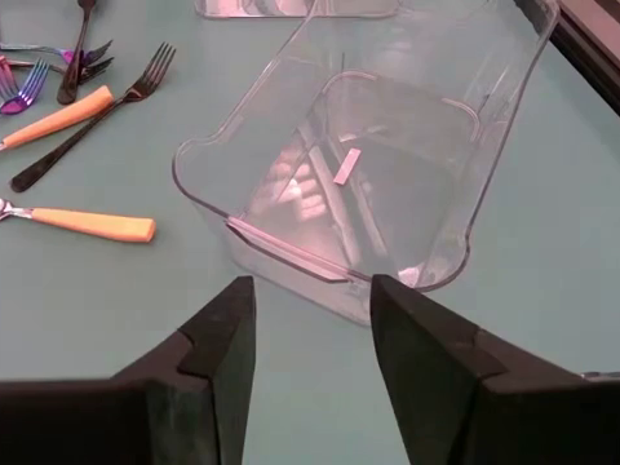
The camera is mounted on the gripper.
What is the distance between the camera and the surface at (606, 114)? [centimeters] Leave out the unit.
39.4
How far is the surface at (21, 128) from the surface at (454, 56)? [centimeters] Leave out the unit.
43.8
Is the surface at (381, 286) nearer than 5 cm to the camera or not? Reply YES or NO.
NO
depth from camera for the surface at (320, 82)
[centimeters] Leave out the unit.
41.7
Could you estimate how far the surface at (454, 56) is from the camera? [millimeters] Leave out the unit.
432
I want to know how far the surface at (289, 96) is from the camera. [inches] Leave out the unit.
16.1
